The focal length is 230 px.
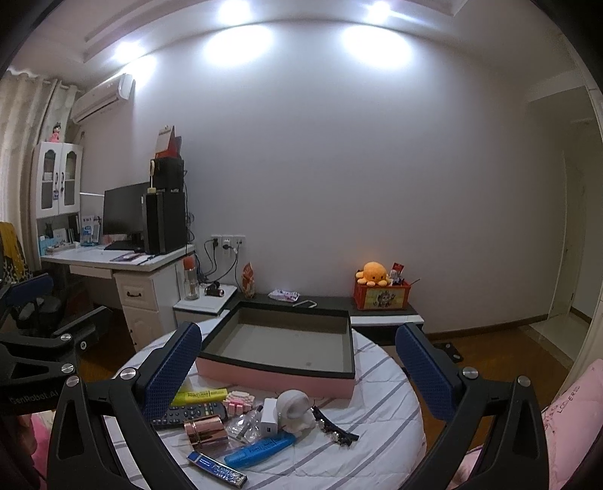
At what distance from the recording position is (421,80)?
45.35 inches

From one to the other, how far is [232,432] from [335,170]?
4.604 feet

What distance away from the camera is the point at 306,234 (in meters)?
1.463

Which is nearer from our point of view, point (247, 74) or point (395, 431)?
point (395, 431)

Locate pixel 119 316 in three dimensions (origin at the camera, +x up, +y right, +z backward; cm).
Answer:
(-55.8, -172.4, -172.2)

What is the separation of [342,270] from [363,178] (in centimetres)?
61.5

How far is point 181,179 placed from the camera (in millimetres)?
1309

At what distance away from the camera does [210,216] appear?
4.817 feet

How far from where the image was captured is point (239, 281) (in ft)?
5.097

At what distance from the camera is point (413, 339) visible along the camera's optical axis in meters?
0.089

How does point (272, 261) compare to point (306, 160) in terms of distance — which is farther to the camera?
point (272, 261)

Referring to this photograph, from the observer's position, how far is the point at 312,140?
132.4cm

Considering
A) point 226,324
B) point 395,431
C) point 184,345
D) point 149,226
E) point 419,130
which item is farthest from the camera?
point 419,130

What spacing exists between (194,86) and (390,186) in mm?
1590

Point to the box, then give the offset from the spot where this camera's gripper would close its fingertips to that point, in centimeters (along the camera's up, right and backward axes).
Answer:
(274, 377), offset (-15.5, -3.7, -21.2)

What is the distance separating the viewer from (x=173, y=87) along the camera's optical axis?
49.14 inches

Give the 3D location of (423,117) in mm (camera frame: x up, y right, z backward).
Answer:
(988, 883, -1226)

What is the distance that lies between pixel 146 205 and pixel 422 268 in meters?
1.834
